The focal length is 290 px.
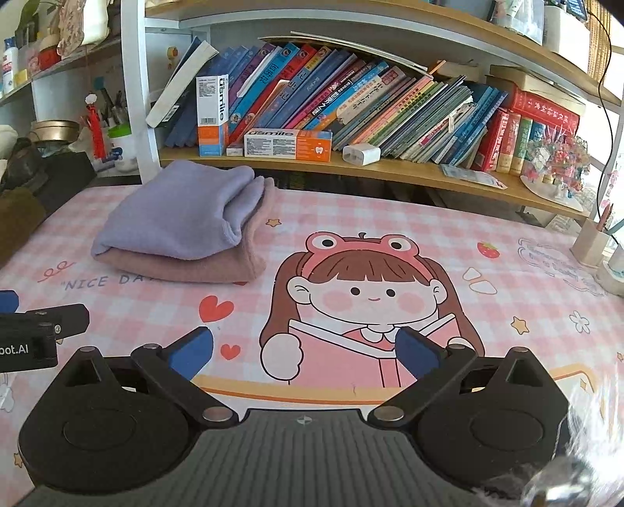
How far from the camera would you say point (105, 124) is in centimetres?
58.3

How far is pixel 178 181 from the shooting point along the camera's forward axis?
36.8 centimetres

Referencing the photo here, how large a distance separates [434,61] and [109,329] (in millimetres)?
762

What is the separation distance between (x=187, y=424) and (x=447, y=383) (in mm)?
64

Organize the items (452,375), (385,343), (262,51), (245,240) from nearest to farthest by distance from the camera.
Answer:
(452,375), (385,343), (245,240), (262,51)

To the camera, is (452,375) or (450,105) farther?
(450,105)

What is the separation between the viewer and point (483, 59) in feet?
1.425

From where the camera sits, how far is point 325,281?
29.8 cm

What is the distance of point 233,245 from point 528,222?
730mm

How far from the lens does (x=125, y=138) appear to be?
490 mm

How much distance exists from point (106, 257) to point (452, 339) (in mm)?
370

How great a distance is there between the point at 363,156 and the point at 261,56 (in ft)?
0.829

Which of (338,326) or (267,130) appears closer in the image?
(338,326)

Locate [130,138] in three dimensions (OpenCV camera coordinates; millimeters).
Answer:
(-357, -253, 492)

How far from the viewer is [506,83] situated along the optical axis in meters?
0.397

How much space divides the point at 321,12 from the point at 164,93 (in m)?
0.305

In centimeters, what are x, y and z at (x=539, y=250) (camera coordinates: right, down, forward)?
(39.2, -1.5, 36.1)

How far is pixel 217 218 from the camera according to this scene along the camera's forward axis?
0.845ft

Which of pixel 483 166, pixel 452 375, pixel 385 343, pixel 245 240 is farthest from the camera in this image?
pixel 483 166

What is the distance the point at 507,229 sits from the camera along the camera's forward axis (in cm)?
40.7

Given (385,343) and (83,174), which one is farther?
(83,174)

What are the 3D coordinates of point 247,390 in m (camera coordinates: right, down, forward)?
(-0.041, 0.098, 0.201)

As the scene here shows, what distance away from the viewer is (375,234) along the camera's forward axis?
371mm
